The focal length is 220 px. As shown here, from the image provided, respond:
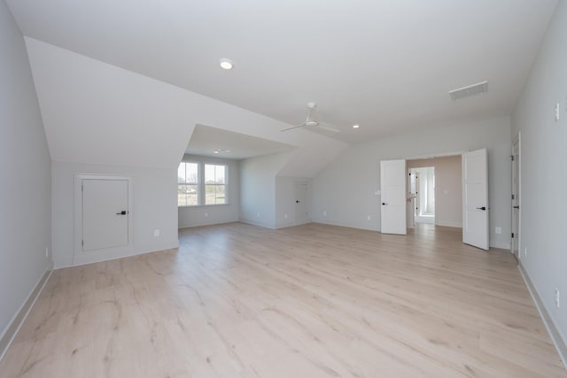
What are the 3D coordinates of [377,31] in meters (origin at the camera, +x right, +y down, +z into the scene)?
(0.90, -1.51, 2.13)

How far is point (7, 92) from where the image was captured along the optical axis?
1941mm

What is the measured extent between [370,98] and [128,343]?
4325 millimetres

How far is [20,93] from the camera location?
224cm

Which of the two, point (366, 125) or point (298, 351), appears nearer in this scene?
point (298, 351)

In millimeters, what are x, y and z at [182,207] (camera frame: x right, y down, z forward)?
(-3324, 615, 7355)

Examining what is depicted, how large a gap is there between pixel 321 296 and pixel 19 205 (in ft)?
10.9

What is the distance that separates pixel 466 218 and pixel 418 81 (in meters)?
3.60

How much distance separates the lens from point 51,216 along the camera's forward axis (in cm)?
355

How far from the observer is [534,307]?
2.39 m

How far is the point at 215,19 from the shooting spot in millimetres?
1980

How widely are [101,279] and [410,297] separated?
4.18 m

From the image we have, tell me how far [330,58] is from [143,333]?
3389 mm

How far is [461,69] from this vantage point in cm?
280

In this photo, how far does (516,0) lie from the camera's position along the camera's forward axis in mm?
1798

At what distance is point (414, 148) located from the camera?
235 inches

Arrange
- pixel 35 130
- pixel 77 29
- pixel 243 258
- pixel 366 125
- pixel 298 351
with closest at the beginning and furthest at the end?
pixel 298 351 → pixel 77 29 → pixel 35 130 → pixel 243 258 → pixel 366 125

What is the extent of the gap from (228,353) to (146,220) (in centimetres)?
369

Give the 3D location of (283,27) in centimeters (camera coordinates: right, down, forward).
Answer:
(0, -152, 208)

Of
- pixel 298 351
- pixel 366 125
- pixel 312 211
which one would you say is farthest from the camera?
pixel 312 211

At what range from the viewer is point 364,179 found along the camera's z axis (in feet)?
23.0

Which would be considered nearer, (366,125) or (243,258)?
(243,258)

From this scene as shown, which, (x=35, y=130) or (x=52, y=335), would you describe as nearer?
(x=52, y=335)
